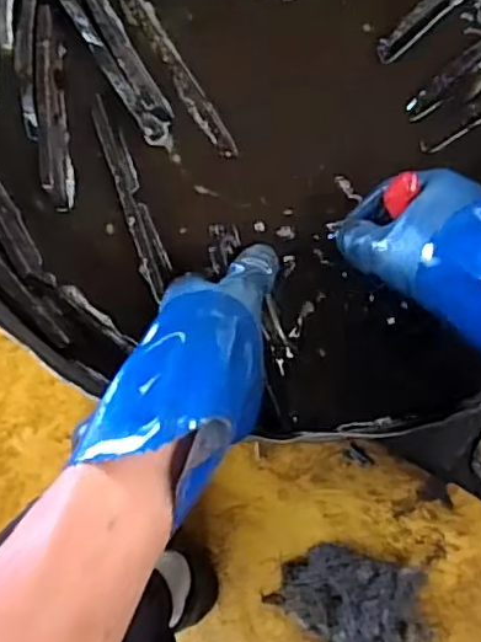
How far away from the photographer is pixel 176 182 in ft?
1.676

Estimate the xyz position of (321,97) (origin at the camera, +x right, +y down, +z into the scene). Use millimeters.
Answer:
(58, -154, 497)

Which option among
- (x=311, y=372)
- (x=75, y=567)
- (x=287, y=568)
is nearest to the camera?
(x=75, y=567)

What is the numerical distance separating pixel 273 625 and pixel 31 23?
681 mm

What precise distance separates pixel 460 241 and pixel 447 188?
50mm

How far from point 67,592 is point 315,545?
0.556 m

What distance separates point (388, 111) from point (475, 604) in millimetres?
598

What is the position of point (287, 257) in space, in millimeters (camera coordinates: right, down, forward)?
(34, -43, 489)

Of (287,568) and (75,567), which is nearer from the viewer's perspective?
(75,567)

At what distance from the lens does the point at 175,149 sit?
51.1 cm

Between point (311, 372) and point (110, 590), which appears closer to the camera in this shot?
point (110, 590)

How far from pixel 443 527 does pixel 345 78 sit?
548 mm

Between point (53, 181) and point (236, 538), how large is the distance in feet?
1.681

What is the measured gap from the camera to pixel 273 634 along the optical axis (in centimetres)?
83.2

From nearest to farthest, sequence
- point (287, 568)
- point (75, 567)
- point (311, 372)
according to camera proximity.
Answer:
point (75, 567) < point (311, 372) < point (287, 568)

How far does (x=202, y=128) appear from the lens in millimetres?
507

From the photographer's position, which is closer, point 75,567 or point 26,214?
point 75,567

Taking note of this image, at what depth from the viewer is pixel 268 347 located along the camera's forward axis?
18.94 inches

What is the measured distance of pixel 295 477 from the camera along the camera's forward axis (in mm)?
841

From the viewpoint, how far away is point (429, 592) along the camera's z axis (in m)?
0.804

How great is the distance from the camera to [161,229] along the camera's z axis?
0.512 meters

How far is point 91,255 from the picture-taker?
0.519 m

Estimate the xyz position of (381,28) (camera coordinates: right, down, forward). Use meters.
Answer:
(0.099, -0.200, 0.490)
